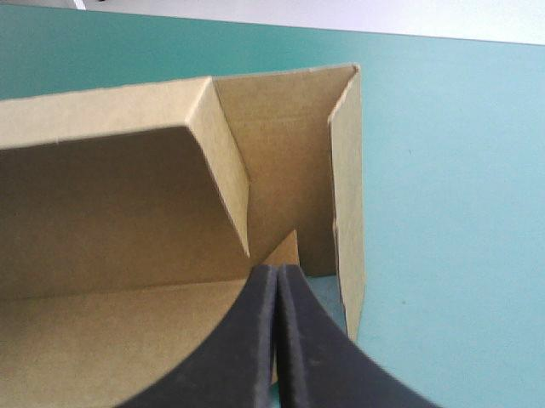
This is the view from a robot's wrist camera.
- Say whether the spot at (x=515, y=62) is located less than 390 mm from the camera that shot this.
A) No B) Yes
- A)
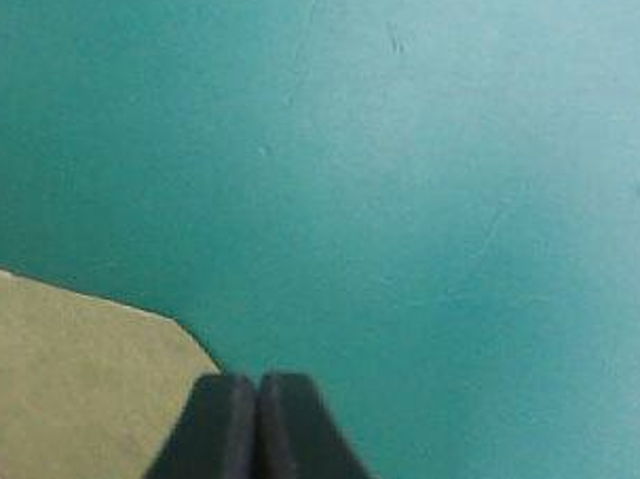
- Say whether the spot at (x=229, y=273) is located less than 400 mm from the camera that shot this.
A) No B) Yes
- B)
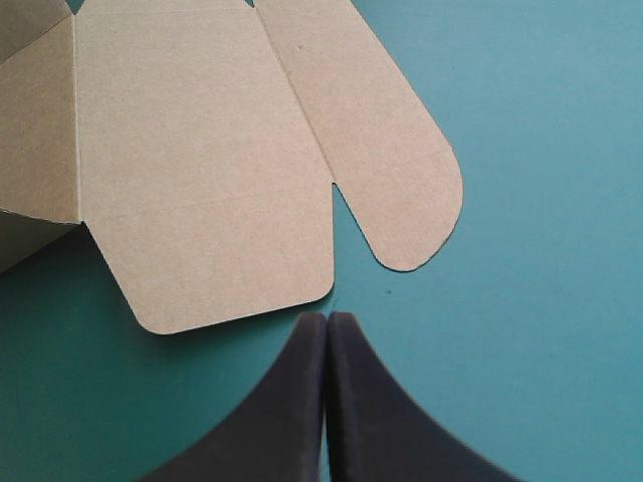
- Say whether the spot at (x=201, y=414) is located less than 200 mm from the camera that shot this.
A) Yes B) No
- B)
